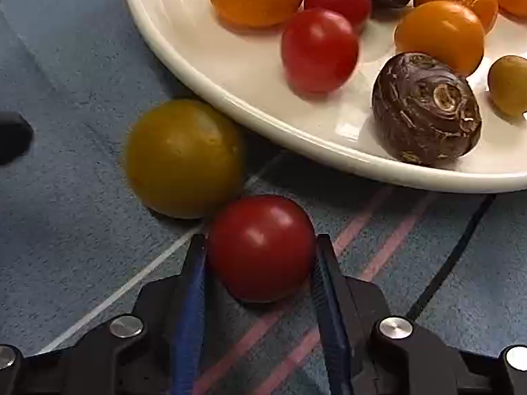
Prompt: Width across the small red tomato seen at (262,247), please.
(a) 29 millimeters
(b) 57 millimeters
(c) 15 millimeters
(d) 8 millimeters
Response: a

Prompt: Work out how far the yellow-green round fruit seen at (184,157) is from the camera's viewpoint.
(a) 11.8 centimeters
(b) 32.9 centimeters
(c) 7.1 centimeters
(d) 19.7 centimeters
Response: a

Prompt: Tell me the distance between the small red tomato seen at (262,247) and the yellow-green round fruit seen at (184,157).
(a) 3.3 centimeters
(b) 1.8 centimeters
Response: a

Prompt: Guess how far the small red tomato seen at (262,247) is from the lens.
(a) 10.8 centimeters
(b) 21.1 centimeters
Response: a

